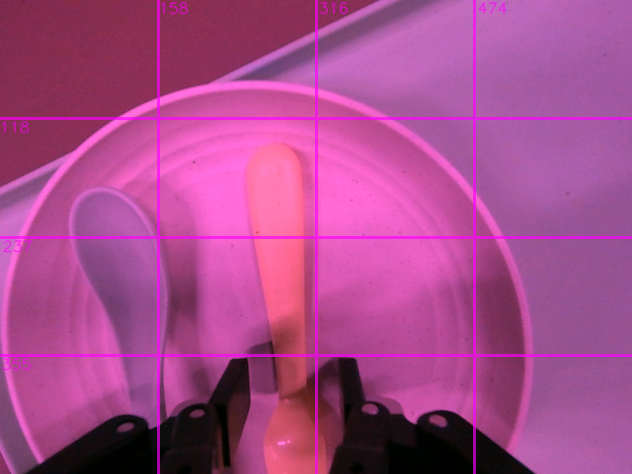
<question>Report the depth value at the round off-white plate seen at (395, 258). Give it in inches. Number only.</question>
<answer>6.0</answer>
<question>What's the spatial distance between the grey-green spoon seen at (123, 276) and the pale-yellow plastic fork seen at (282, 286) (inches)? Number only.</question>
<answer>2.5</answer>
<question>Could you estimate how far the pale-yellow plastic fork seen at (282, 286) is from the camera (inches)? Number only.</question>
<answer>5.7</answer>
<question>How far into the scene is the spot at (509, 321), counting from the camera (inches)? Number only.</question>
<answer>5.3</answer>
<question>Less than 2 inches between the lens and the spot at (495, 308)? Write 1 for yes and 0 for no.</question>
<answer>0</answer>
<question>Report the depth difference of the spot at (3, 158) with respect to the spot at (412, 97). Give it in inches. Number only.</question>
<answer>0.9</answer>
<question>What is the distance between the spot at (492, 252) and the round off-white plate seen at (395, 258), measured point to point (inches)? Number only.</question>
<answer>1.4</answer>
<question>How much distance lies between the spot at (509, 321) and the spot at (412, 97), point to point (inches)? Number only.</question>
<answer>3.6</answer>
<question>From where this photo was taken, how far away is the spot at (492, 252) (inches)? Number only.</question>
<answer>5.3</answer>
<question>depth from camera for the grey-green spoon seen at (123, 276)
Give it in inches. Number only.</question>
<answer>5.9</answer>
